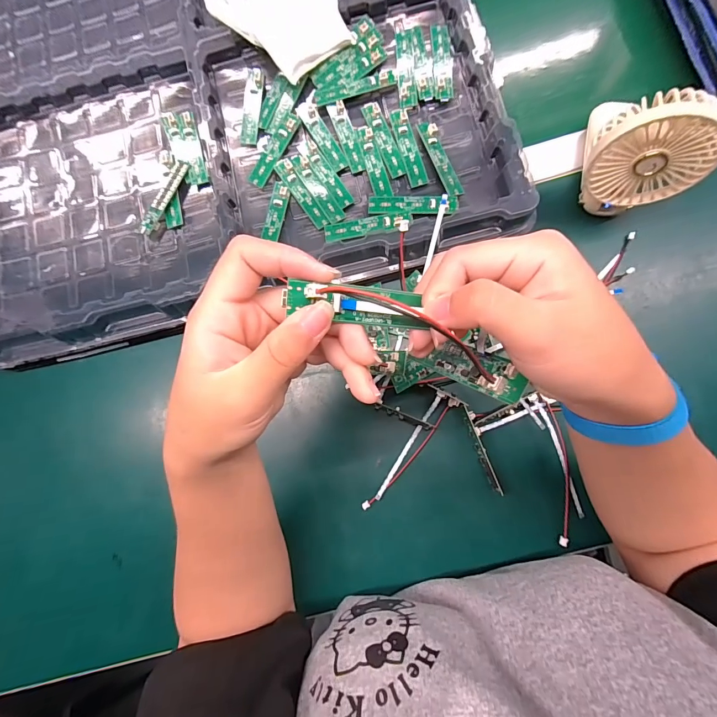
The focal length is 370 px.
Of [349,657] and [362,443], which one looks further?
[362,443]

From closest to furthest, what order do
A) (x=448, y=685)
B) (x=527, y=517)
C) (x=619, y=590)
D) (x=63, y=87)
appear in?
(x=448, y=685) → (x=619, y=590) → (x=527, y=517) → (x=63, y=87)

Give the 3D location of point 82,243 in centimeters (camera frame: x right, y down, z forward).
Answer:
(-28.3, -11.8, 37.4)

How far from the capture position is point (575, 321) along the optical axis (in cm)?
14.0

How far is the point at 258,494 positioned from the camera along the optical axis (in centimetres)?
24.4

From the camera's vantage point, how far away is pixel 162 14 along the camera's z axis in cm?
41.2

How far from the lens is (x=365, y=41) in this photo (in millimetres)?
373

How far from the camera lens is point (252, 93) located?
37.9cm

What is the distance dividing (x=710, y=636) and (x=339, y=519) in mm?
258

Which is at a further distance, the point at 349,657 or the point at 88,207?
the point at 88,207

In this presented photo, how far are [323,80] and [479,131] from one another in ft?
0.552

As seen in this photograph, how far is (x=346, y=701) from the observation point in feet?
0.689

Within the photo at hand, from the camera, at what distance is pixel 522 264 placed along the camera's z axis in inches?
6.01

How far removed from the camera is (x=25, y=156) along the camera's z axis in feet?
1.281

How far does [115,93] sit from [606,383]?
1.784ft

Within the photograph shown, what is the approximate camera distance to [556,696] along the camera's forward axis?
189 mm

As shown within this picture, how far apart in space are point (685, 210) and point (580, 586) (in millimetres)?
361

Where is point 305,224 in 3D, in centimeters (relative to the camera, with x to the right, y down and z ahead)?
(-5.3, -13.4, 36.4)

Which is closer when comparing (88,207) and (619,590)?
(619,590)

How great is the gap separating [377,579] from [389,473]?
3.75 inches

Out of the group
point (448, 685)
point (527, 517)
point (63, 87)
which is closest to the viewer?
point (448, 685)

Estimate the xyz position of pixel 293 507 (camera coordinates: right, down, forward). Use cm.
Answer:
(-6.3, 14.5, 35.5)

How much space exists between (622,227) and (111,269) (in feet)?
1.684
